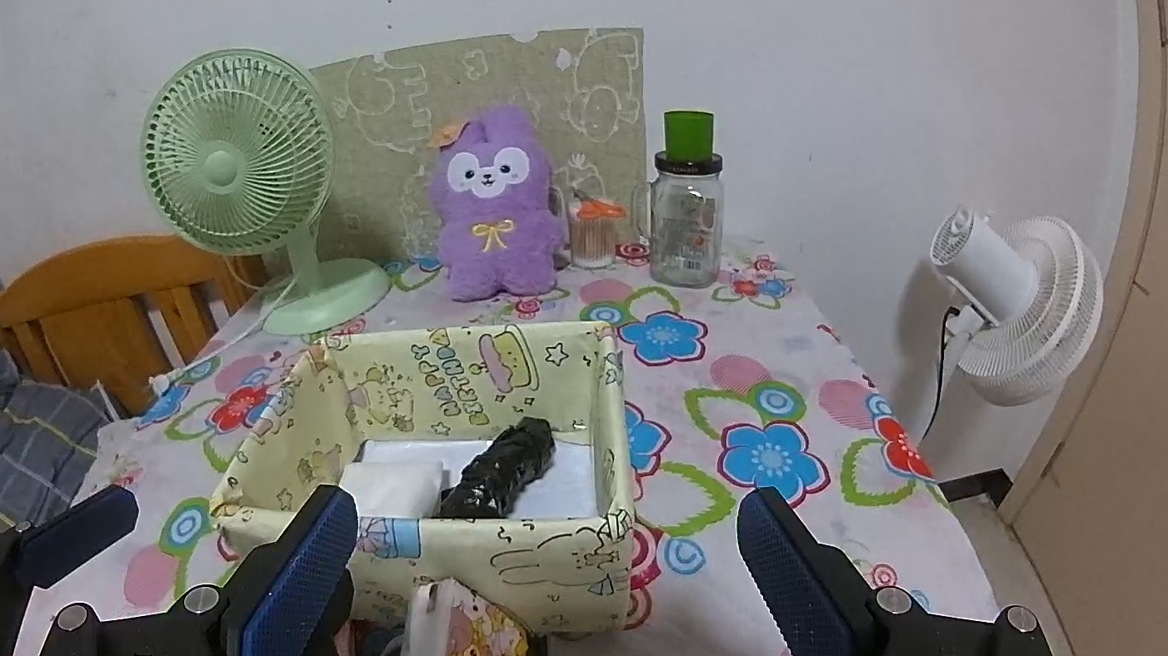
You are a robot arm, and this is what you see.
> Getting the purple plush toy to the green fan means moving it which way on screen, right or left?
left
> Fingers open to 6 in. Is the purple plush toy narrow enough for them?
Yes.
